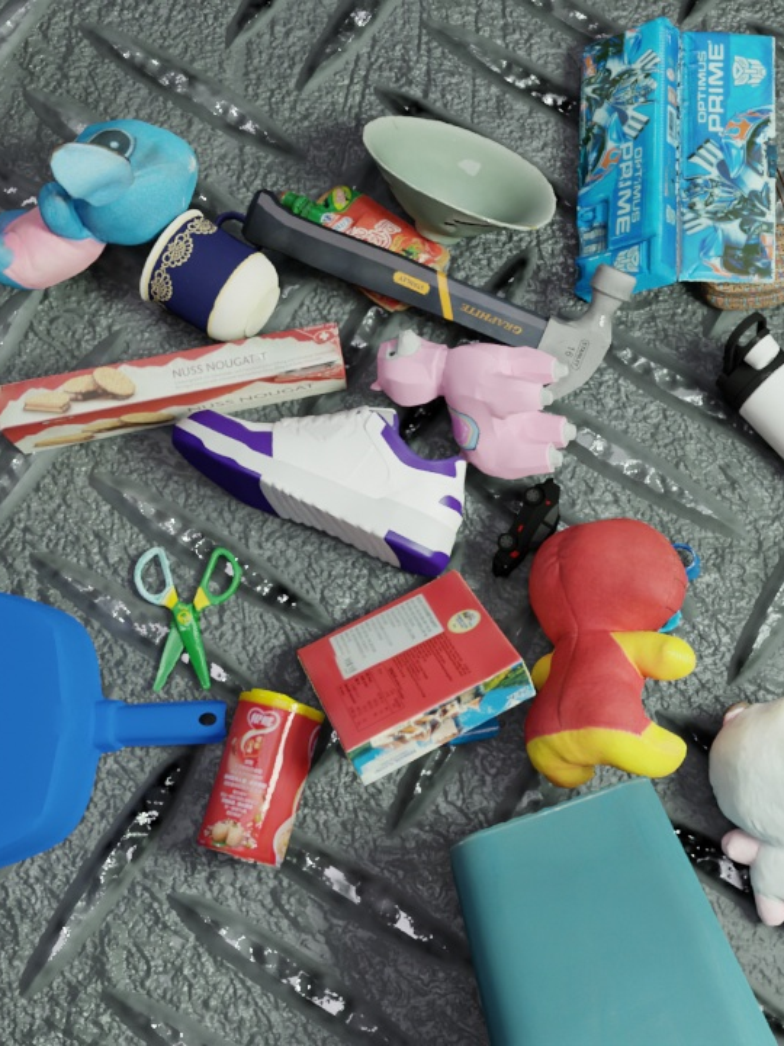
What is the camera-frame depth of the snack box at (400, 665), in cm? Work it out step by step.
Edge pixels: (328, 720), (499, 629)
Physical size across the line of sight ≈ 14.7 cm
Size in the image = √((499 - 328)² + (720 - 629)²) = 194 px
Focal length ≈ 1330 px
Distance from the camera = focal length · physical size / size in the image = 1330 · 14.7 / 194 = 100.8 cm
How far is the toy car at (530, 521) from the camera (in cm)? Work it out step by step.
Edge pixels: (554, 480), (496, 577)
Physical size across the line of sight ≈ 9.2 cm
Size in the image = √((554 - 496)² + (577 - 480)²) = 113 px
Distance from the camera = focal length · physical size / size in the image = 1330 · 9.2 / 113 = 108.3 cm
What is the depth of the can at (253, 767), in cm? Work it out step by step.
Edge pixels: (285, 695), (237, 858)
Physical size across the line of sight ≈ 12.9 cm
Size in the image = √((285 - 237)² + (858 - 695)²) = 170 px
Distance from the camera = focal length · physical size / size in the image = 1330 · 12.9 / 170 = 100.9 cm
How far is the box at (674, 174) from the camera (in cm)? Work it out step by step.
Edge pixels: (659, 17), (659, 287)
Physical size across the line of sight ≈ 23.1 cm
Size in the image = 287 - 17 = 270 px
Distance from the camera = focal length · physical size / size in the image = 1330 · 23.1 / 270 = 113.8 cm
